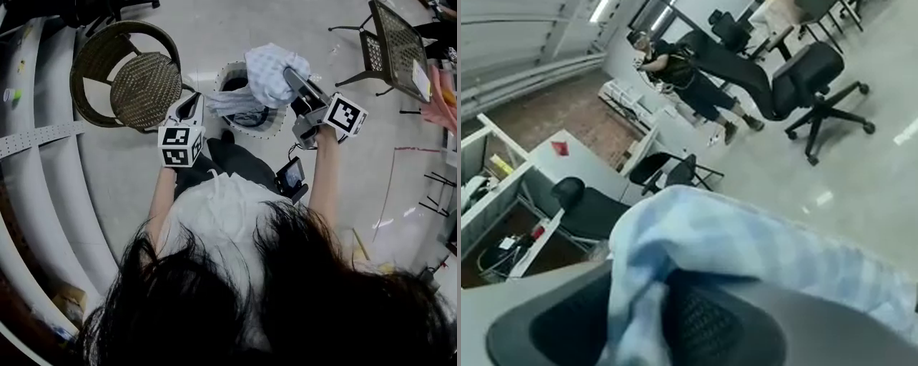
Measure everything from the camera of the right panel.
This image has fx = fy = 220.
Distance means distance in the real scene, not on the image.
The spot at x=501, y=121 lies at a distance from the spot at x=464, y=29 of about 3.7 ft.
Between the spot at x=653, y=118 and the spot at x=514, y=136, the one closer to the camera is the spot at x=514, y=136.
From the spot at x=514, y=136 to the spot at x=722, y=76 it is 7.6 ft.
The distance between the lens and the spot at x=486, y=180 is 3.4 ft.
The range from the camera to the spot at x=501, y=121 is 6.1 ft.
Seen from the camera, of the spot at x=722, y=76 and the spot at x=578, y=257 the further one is the spot at x=578, y=257.
